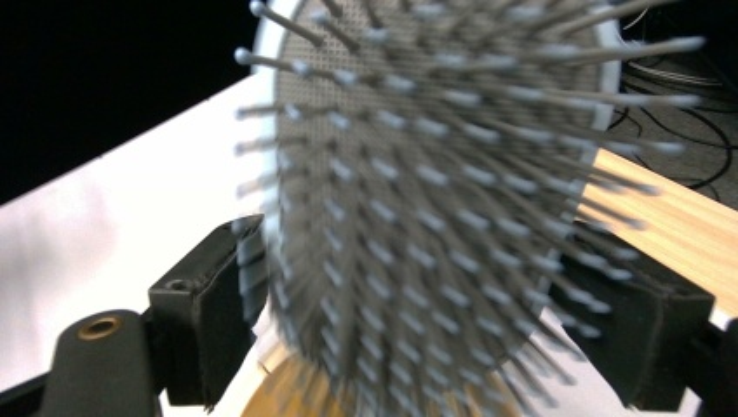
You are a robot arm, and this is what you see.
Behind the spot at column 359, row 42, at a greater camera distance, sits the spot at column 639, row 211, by 19.4 centimetres.
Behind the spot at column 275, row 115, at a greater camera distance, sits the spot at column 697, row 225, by 18.2 centimetres.
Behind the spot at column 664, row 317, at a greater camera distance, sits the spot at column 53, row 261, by 24.8 centimetres.
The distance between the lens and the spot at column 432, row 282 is 7.3 centimetres.
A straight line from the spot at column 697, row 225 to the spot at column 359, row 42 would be 29.1 centimetres long.
